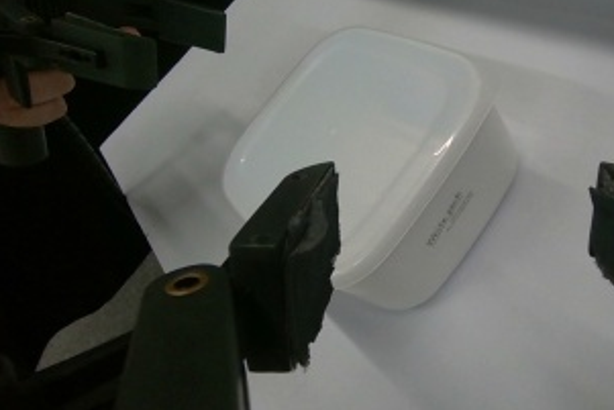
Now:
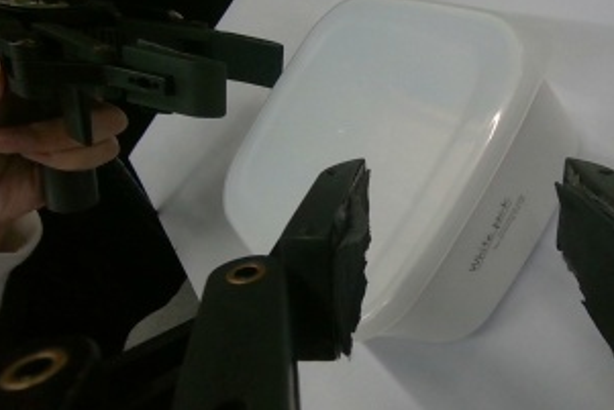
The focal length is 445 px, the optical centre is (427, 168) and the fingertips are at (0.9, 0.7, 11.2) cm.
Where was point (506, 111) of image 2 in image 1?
[461, 129]
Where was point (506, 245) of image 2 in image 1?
[457, 228]
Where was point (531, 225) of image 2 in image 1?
[479, 215]
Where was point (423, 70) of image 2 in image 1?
[401, 94]
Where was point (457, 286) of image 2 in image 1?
[416, 257]
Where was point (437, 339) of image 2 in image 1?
[392, 306]
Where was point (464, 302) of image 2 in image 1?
[418, 274]
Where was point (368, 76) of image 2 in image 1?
[356, 93]
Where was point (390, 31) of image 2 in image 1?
[379, 60]
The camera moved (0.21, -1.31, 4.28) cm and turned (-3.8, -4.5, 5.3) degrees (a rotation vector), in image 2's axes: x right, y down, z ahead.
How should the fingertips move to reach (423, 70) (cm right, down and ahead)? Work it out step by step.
In image 1: (401, 94)
Lens distortion: small
Corrected for the turn = (401, 94) rotated by (3.8, 4.5, -5.3) degrees = (428, 65)
Disparity in x = 428 − 423 = 5 px, too small to triangulate
Estimated depth ≈ 14.7 cm
Right of the camera = (x − centre x) × depth ÷ focal length = (423 − 427) × 14.7 ÷ 445 = -0.1 cm
Down from the camera = (y − centre y) × depth ÷ focal length = (70 − 168) × 14.7 ÷ 445 = -3.2 cm
Offset = (right, down, depth) − fingertips = (-0.1, -3.2, 14.7) − (0.9, 0.7, 11.2) = (-1.0, -3.9, 3.5) cm
Would the fingertips close on that exact spot? no
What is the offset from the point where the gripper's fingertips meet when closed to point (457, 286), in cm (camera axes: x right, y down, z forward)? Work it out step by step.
In image 1: (416, 257)
Lens distortion: small
Corrected for the turn = (416, 257) rotated by (3.8, 4.5, -5.3) degrees = (458, 226)
Disparity in y = 226 − 286 = -60 px
Pixels from centre = 226 − 168 = 58 px
Depth = (focal length × move down − pixels from centre × move ahead) ÷ disparity = (445 × (-1.31) − 58 × 4.28) ÷ (-60) = (-582.95 − 248.24) ÷ (-60) = -831.19 ÷ (-60) = 13.9 cm
Right of the camera = (x − centre x) × depth ÷ focal length = (457 − 427) × 13.9 ÷ 445 = 0.9 cm
Down from the camera = (y − centre y) × depth ÷ focal length = (286 − 168) × 13.9 ÷ 445 = 3.7 cm
Offset = (right, down, depth) − fingertips = (0.9, 3.7, 13.9) − (0.9, 0.7, 11.2) = (0.0, 3.0, 2.7) cm
Would the fingertips close on that exact spot? no
